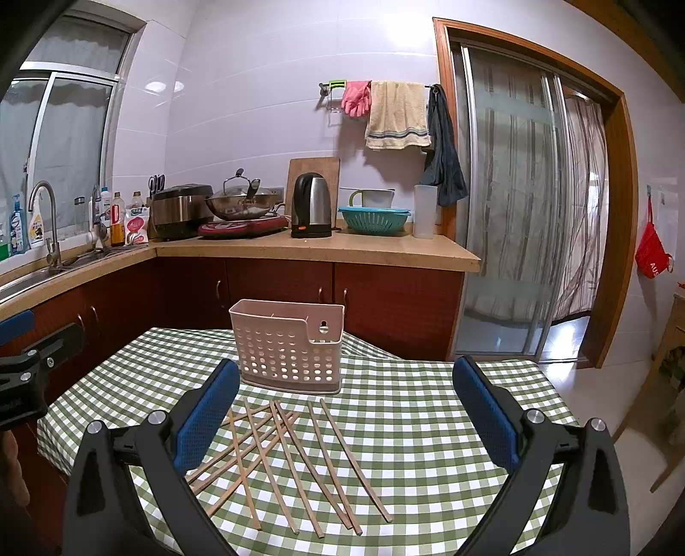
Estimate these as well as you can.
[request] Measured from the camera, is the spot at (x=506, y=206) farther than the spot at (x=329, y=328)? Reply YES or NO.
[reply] YES
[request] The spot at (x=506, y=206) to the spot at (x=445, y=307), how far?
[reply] approximately 103.6 cm
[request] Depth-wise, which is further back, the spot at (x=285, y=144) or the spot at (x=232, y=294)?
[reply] the spot at (x=285, y=144)
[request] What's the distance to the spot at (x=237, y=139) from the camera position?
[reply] approximately 118.8 cm
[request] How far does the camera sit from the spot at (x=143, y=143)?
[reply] approximately 105.9 cm
